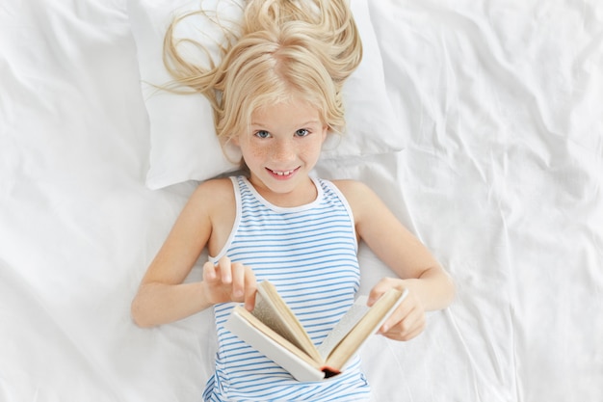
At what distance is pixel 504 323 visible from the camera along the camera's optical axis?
4.61ft

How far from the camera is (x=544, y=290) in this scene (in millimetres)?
1438

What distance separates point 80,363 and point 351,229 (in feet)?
1.87

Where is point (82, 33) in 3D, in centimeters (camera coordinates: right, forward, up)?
(-47, 154, 36)

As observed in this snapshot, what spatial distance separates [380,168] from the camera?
156 centimetres

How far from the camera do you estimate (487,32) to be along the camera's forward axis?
5.34ft

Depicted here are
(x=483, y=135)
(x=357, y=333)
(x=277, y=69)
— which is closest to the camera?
(x=357, y=333)

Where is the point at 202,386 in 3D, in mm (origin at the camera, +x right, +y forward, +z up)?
(-184, 1347, -344)

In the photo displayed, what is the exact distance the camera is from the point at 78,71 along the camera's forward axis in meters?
1.53

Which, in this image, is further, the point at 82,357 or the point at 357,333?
the point at 82,357

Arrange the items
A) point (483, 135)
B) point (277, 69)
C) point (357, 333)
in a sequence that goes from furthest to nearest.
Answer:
point (483, 135) > point (277, 69) > point (357, 333)

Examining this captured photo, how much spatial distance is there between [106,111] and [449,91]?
0.74m

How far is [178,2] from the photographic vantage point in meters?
1.45

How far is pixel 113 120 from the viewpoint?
4.97 feet

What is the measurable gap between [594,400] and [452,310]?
303 mm

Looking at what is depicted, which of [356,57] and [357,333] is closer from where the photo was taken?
[357,333]

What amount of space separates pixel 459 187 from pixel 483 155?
92 millimetres

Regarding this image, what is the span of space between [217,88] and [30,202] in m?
0.44

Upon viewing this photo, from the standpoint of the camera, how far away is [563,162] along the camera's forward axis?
1547mm

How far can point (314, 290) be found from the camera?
1.36 meters

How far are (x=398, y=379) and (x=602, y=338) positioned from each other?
405 mm

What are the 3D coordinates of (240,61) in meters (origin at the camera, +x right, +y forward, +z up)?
(-0.11, 1.33, 0.26)

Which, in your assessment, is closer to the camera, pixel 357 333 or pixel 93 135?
pixel 357 333
